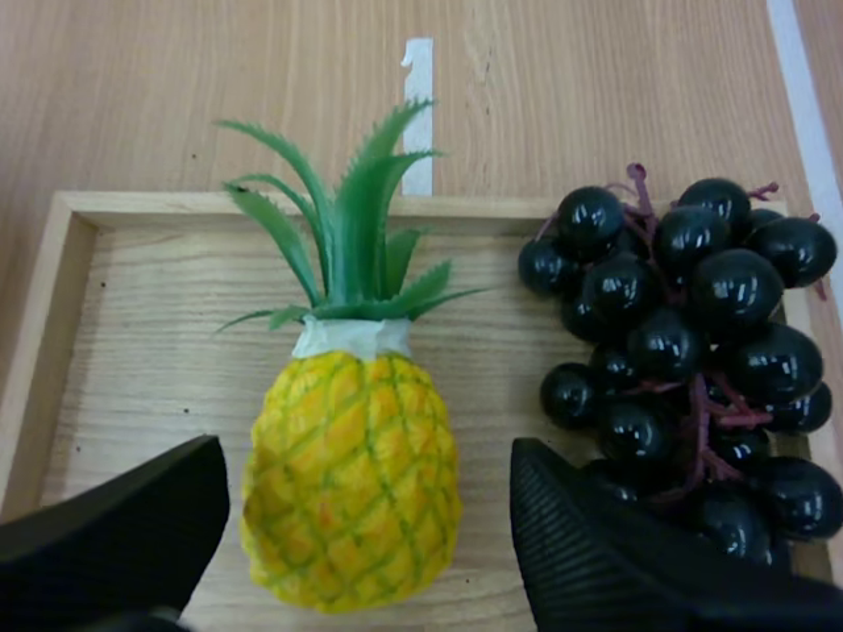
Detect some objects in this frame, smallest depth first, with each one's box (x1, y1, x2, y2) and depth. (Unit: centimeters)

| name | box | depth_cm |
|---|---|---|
| yellow toy pineapple | [220, 101, 470, 612] | 11.2 |
| black grape bunch | [518, 165, 843, 569] | 13.4 |
| wooden tray | [0, 192, 595, 631] | 18.0 |

